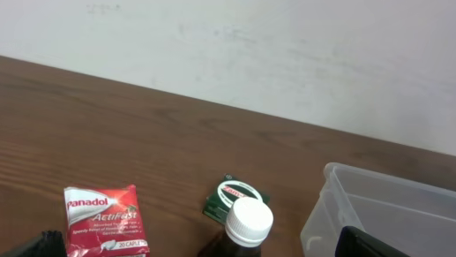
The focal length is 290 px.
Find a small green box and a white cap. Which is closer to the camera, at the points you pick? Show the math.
Small green box: at (232, 189), depth ≈ 34.8 cm
White cap: at (250, 215), depth ≈ 19.5 cm
Depths: 19.5 < 34.8
Closer to the camera: white cap
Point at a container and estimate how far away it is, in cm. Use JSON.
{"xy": [414, 215], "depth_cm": 32.2}
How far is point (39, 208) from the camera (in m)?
0.293
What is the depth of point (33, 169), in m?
0.337
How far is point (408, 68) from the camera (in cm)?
57.2
